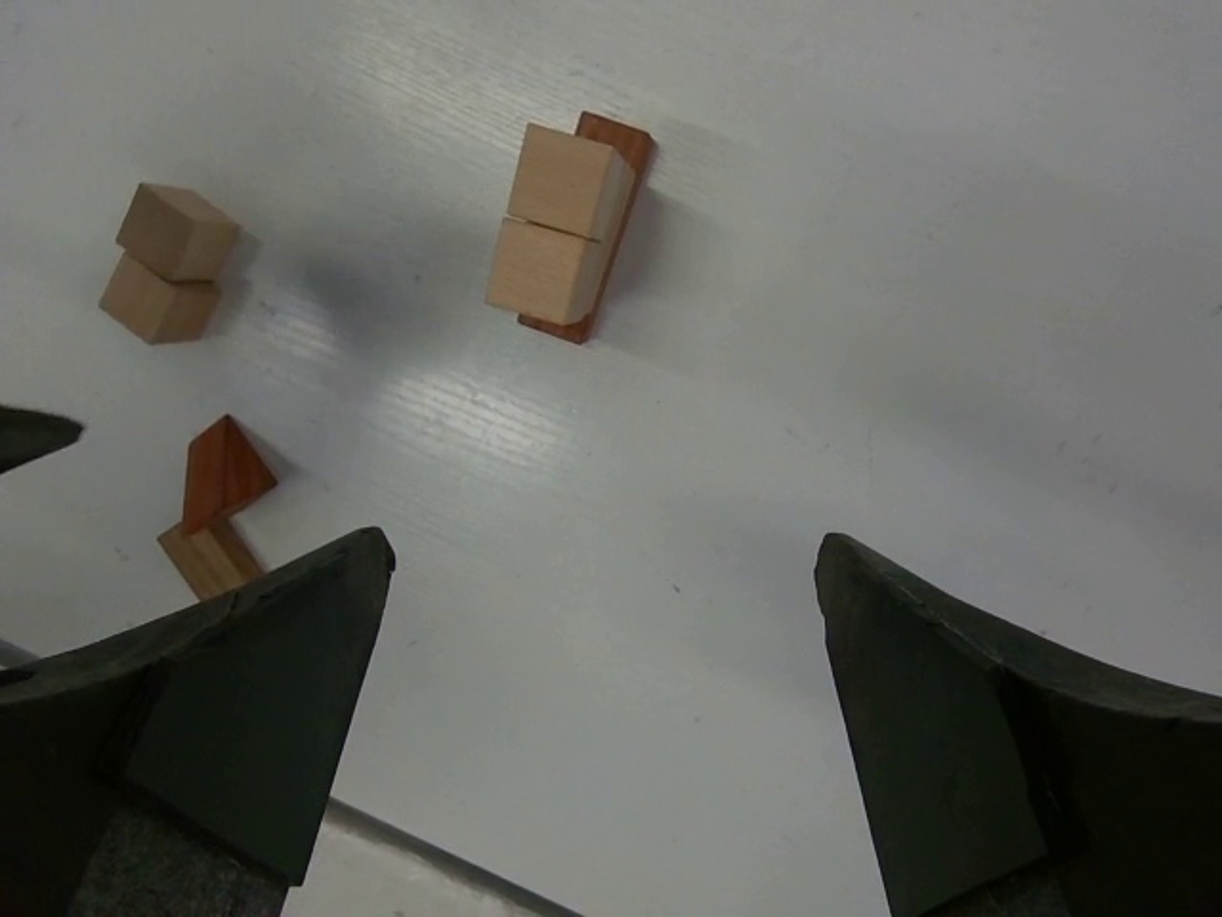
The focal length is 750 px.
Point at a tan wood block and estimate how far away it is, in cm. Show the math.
Pixel: (569, 182)
Opposite edges: (559, 231), (584, 138)
Span in the image = √((584 - 559)² + (231 - 138)²) = 96 px
Physical span ≈ 3.0 cm
Distance from the camera = focal length · physical span / span in the image = 750 · 3.0 / 96 = 23.4 cm
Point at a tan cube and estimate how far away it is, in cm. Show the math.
Pixel: (176, 234)
Opposite edges: (158, 272), (196, 195)
Span in the image = √((196 - 158)² + (272 - 195)²) = 86 px
Physical span ≈ 3.9 cm
Distance from the camera = focal length · physical span / span in the image = 750 · 3.9 / 86 = 34.0 cm
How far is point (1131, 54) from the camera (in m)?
0.28
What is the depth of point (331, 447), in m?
0.36
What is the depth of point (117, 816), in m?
0.07
